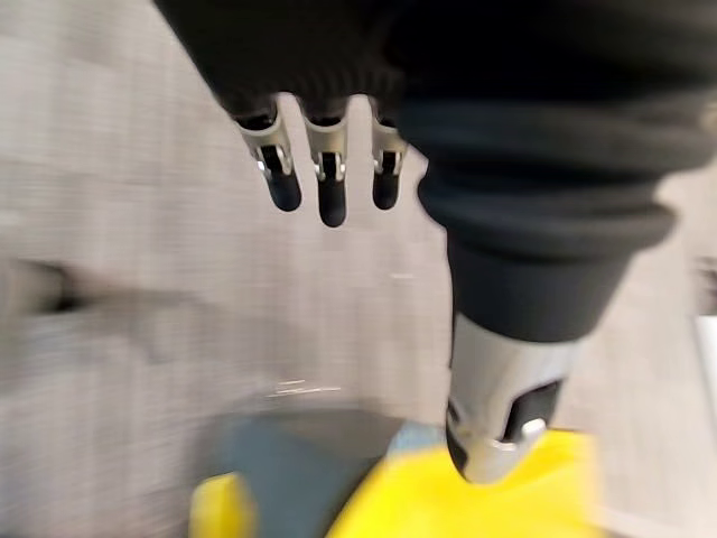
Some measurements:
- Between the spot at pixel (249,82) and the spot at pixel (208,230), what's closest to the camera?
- the spot at pixel (249,82)
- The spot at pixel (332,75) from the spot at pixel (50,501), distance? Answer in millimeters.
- 627 mm
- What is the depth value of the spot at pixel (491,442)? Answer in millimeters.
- 118 mm
